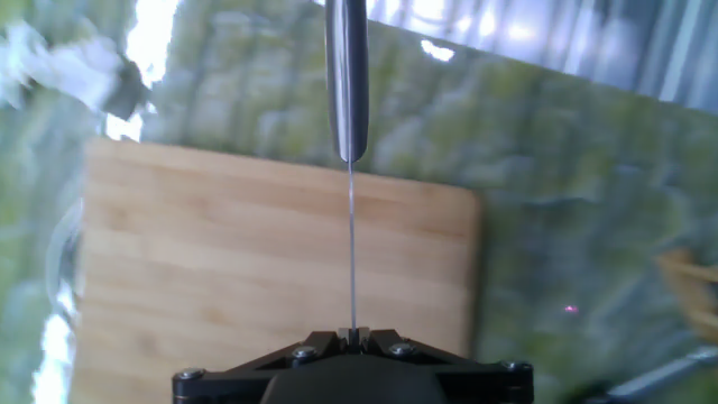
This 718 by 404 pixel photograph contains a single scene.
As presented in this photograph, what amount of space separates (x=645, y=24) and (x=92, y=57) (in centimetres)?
45.9

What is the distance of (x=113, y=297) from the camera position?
441 millimetres

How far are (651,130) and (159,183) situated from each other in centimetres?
41.0

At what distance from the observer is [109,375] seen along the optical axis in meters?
0.444

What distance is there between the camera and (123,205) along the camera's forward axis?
1.434ft

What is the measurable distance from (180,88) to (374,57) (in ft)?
0.565

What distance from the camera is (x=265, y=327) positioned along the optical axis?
17.00 inches

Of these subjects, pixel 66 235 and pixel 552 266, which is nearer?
pixel 552 266

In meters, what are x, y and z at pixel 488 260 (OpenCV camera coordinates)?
(0.107, 0.054, 0.429)

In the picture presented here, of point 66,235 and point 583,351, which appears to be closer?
point 583,351

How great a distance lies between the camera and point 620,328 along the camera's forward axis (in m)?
0.422

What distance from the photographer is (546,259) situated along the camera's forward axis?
0.424 meters

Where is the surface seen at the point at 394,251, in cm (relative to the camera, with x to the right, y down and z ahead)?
(2.7, 4.5, 42.1)

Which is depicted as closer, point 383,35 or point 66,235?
point 383,35

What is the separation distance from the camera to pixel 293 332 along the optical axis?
430mm

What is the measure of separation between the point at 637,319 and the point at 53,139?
1.736ft

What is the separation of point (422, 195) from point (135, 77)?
0.895 feet

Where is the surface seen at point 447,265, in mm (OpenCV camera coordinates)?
(70, 56, 418)

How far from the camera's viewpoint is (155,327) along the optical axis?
1.440 ft

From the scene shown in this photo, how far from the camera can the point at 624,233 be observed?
1.371 ft

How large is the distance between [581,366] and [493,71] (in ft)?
0.843
